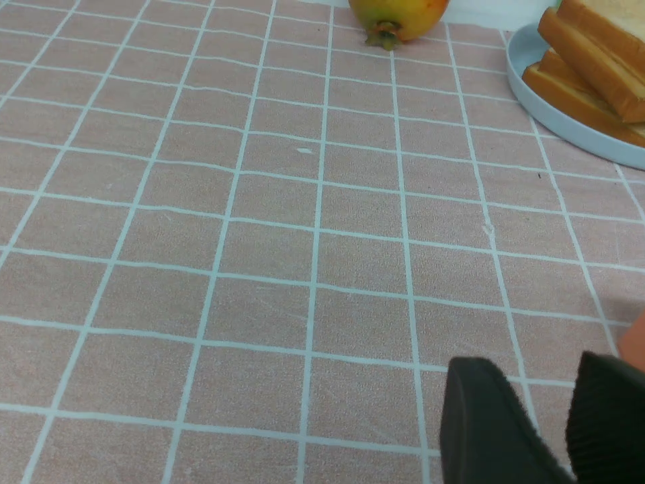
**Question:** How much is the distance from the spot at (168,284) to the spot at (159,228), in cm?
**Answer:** 3.7 cm

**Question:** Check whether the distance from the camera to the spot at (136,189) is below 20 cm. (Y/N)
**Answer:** N

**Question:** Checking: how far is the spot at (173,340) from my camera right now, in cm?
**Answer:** 25.0 cm

